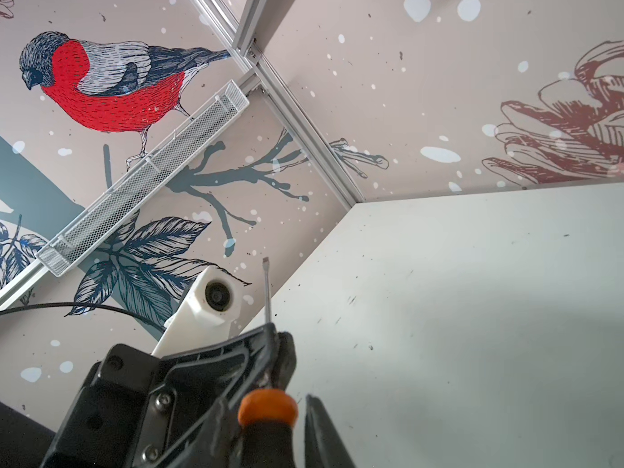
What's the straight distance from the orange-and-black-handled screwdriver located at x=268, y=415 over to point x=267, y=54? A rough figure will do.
0.69 meters
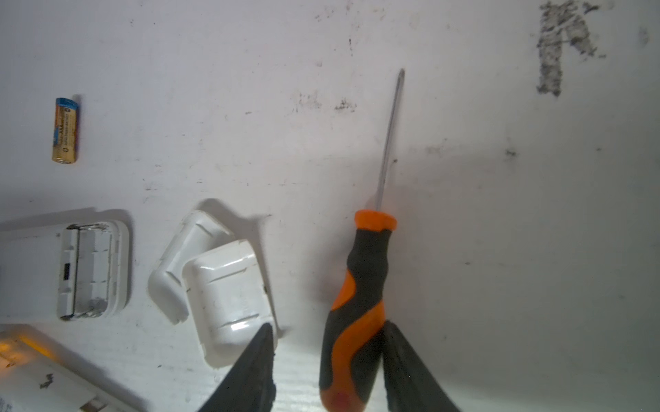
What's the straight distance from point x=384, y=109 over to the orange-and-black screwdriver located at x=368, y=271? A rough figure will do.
0.08 meters
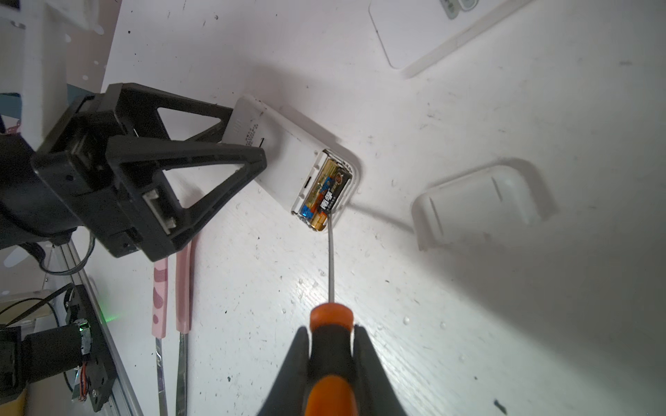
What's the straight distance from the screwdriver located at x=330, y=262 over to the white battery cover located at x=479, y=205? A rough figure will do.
0.09 meters
